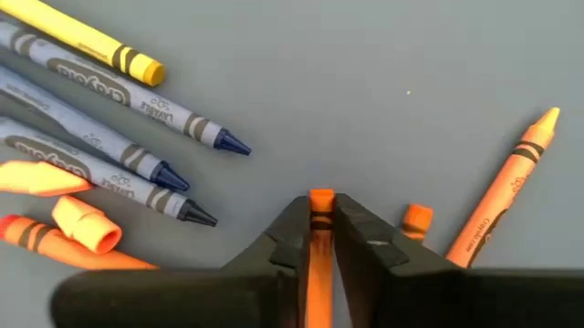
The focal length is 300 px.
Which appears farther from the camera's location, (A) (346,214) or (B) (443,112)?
(B) (443,112)

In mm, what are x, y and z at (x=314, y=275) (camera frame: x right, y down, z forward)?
(8, 38, 99)

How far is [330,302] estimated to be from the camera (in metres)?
0.10

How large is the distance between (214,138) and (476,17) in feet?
0.36

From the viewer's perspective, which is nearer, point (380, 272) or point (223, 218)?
point (380, 272)

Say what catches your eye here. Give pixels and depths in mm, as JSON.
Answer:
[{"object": "desk", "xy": [366, 91], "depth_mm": 111}, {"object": "orange crayon", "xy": [318, 264], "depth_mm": 98}]

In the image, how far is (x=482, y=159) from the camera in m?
0.12

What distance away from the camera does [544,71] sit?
11.7 centimetres

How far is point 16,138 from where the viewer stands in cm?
9.5

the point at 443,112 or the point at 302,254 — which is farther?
the point at 443,112

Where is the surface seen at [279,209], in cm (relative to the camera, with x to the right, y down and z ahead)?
(-0.4, 1.7, 10.8)

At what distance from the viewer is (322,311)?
4.02 inches

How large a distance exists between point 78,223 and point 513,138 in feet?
0.53

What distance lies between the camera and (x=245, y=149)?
0.337 feet

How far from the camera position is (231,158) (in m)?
0.11

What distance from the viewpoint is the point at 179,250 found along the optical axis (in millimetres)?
105

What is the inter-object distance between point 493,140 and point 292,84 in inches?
3.22

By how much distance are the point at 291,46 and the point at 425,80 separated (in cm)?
5.3
